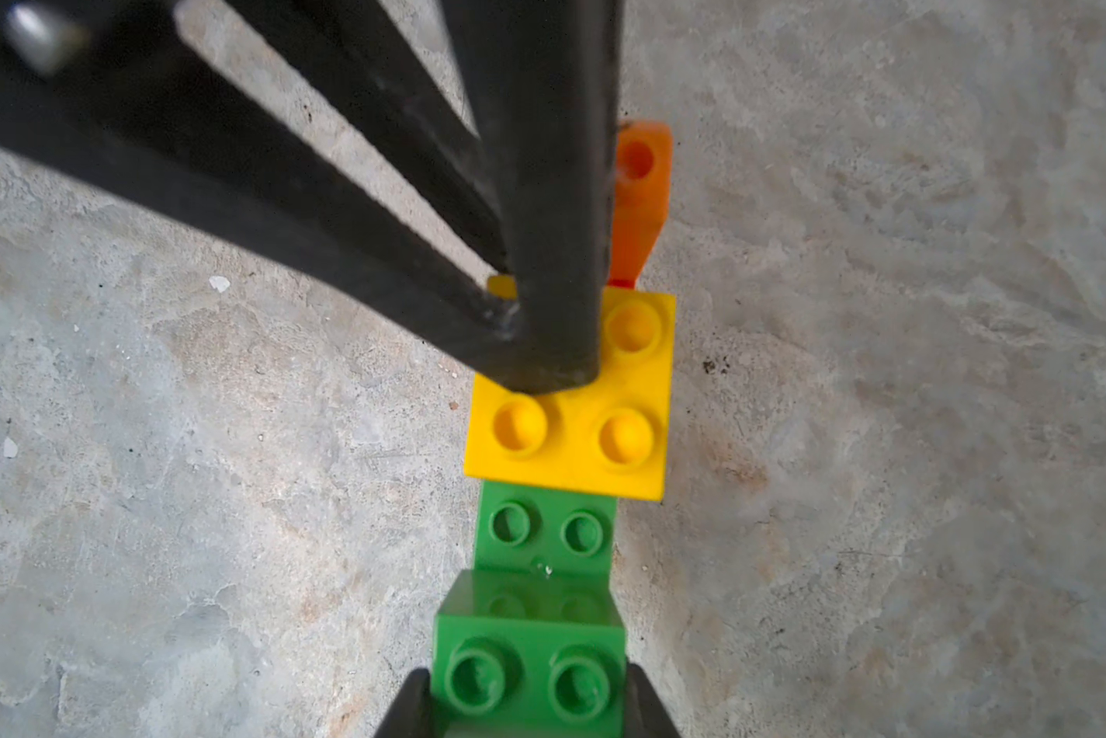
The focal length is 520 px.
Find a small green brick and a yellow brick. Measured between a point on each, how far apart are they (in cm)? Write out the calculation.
Small green brick: at (529, 638), depth: about 8.6 cm
Yellow brick: at (575, 440), depth: about 9.6 cm
Difference across the image: about 3.1 cm
Depth difference = 9.6 - 8.6 = 1.0 cm
Distance = sqrt(difference across the image^2 + depth difference^2) = sqrt(3.1^2 + 1.0^2) = 3.3 cm
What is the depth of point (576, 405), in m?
0.10
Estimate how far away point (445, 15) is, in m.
0.04
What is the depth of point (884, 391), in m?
0.22
